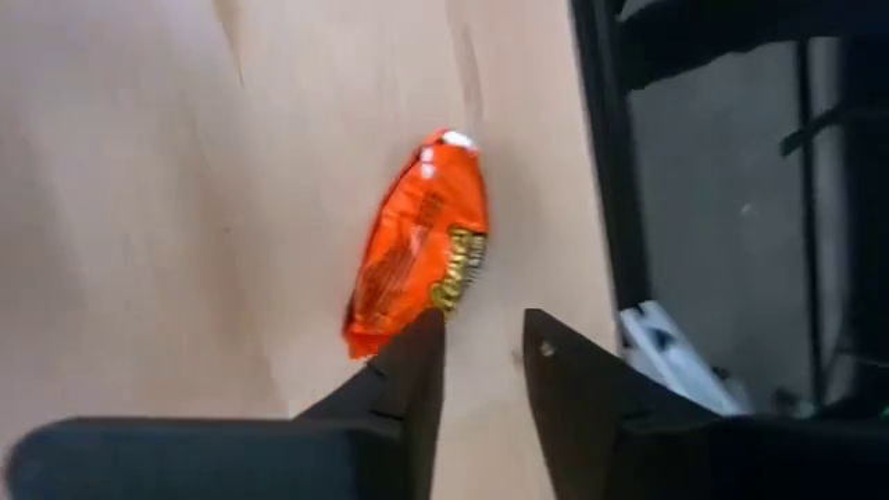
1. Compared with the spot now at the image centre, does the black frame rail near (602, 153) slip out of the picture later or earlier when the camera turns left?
earlier
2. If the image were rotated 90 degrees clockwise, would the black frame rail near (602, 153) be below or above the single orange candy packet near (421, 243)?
below
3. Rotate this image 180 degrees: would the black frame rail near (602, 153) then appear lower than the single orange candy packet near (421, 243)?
yes
